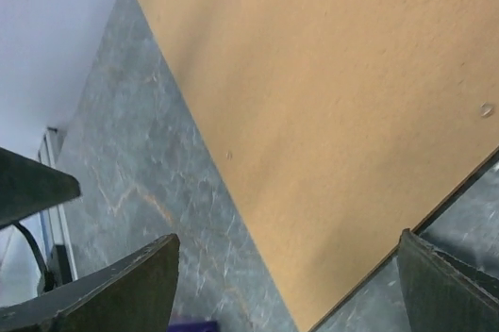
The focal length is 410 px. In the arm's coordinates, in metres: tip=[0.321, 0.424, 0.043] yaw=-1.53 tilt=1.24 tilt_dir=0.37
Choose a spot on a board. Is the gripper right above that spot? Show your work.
Board: at (362, 74)
Spot straight below the gripper: (343, 248)
Offset right in the picture: about 0.015 m
Offset up in the picture: about 0.074 m
Picture right, in the arm's axes = (cos(yaw), sin(yaw)) = (cos(-1.53), sin(-1.53)) = (0.041, -0.999)
Picture up, in the arm's axes = (-sin(yaw), cos(yaw)) = (0.999, 0.041)
Move = offset right * picture right + offset up * picture up = 0.015 * (0.041, -0.999) + 0.074 * (0.999, 0.041) = (0.075, -0.012) m
New position = tip + move = (0.321, 0.424) + (0.075, -0.012) = (0.396, 0.412) m
Length of the move = sqrt(0.075^2 + (-0.012)^2) = 0.076 m
Lined up (within 0.02 m)? 0.076 >= 0.02, so no
